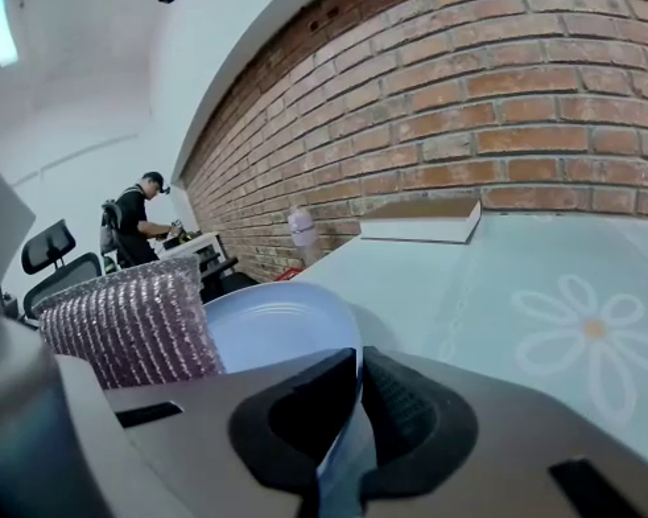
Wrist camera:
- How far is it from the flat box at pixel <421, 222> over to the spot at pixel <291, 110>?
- Looks like 23.6 inches.
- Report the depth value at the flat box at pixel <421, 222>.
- Estimated at 11.9 inches.
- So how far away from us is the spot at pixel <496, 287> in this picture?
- 6.4 inches or so.
